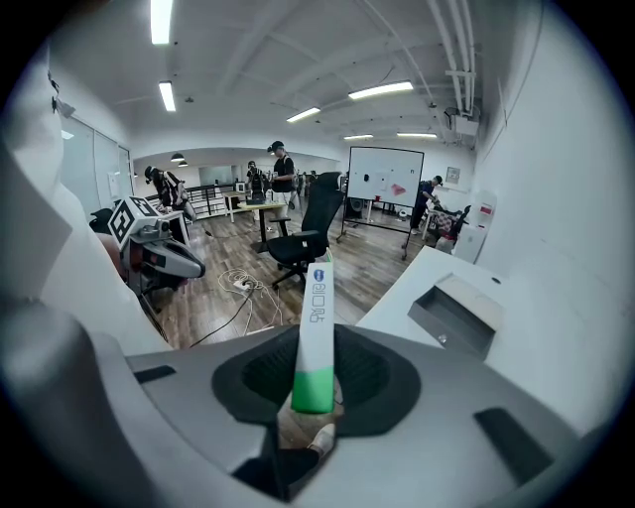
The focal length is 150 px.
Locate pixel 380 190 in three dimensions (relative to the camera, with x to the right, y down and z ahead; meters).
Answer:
(1.040, -1.038, 2.233)

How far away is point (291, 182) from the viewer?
217.3 cm

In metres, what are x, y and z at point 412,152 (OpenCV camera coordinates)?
(1.451, -1.540, 1.797)

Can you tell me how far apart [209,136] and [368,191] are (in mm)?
4877

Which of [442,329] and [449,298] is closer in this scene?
[442,329]

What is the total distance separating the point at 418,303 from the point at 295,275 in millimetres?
1524

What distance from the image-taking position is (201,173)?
3.784m

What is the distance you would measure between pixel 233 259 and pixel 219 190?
373.5cm

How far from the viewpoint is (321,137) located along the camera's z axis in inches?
194.24

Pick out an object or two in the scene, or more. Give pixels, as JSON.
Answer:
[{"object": "container", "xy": [457, 312]}, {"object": "package", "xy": [316, 322]}]

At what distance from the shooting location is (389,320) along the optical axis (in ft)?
1.191

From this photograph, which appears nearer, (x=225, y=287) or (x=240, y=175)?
(x=225, y=287)

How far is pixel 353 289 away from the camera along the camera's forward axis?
1.609 meters

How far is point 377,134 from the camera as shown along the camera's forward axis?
4.545 metres

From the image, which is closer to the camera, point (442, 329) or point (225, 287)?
point (442, 329)

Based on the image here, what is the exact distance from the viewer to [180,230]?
185.5 centimetres

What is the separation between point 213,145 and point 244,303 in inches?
195.30

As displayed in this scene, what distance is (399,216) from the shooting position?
16.580ft
